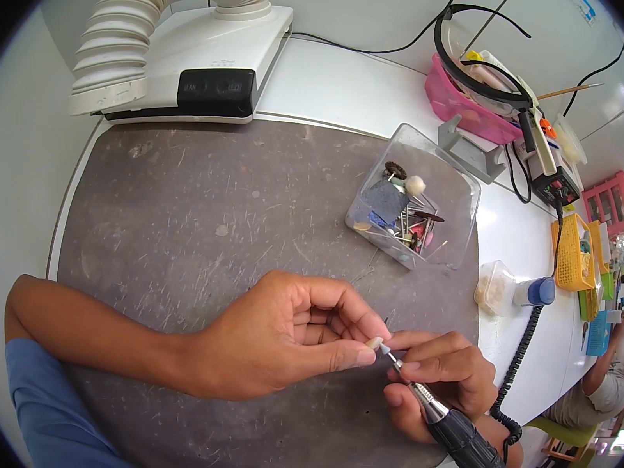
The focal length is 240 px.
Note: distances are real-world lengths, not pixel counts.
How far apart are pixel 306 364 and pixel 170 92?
9.76 inches

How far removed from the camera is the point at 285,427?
6.21 inches

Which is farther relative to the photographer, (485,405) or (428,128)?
(428,128)

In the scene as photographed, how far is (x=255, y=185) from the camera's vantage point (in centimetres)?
21.0

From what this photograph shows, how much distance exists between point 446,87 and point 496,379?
1.276ft

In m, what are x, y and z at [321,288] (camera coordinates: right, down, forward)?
(0.006, 0.033, 0.144)

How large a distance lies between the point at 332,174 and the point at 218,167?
109 mm

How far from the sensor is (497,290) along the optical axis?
21.9 centimetres

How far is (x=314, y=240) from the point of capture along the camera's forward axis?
8.07 inches

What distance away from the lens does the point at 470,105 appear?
225 mm

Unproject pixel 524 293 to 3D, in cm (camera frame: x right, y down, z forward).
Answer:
(26.3, 7.1, 20.2)

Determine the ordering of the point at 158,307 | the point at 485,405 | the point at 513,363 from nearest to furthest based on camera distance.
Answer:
1. the point at 485,405
2. the point at 158,307
3. the point at 513,363

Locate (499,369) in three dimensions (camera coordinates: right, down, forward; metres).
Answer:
(0.244, 0.175, 0.203)

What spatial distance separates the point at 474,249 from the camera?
0.23 meters

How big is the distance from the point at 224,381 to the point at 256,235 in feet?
0.40

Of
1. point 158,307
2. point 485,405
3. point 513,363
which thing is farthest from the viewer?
point 513,363

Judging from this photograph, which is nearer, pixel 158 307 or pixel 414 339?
pixel 414 339

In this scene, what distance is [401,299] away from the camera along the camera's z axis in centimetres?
20.3

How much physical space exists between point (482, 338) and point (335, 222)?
22.3 cm

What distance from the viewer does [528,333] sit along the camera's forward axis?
212mm

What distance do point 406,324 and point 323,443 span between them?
0.14m

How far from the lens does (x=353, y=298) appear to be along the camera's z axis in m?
0.14
